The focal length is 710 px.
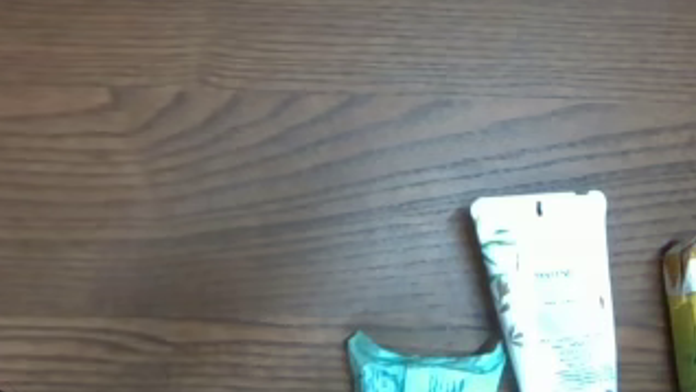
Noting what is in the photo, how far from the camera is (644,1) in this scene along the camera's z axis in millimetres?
402

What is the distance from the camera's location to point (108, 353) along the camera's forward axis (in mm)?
371

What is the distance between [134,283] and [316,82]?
14.4 cm

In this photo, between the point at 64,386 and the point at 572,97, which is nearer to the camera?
the point at 64,386

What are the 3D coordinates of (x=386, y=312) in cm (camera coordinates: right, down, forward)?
(2.1, 6.1, 37.5)

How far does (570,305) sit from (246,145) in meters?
0.19

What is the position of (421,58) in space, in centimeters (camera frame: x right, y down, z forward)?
(4.1, -7.7, 39.5)

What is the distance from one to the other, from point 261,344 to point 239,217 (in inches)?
2.65

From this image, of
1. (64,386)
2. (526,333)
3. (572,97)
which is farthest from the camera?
(572,97)

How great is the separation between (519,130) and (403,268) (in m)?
0.10

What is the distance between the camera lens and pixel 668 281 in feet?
1.18

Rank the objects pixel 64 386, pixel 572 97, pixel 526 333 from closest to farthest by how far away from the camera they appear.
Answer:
pixel 526 333 → pixel 64 386 → pixel 572 97

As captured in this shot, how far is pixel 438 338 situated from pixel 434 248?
0.05 meters

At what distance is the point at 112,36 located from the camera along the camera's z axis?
1.293 feet

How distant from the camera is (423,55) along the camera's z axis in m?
0.40

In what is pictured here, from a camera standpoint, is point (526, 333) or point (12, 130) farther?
point (12, 130)

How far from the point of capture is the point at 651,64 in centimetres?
39.7

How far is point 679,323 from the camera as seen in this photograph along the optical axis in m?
0.35

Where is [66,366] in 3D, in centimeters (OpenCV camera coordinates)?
(-14.3, 8.7, 37.0)

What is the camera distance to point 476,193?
38.5 cm

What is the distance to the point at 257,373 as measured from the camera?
370 mm

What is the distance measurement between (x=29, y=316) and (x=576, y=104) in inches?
12.35

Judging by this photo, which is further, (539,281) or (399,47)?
(399,47)
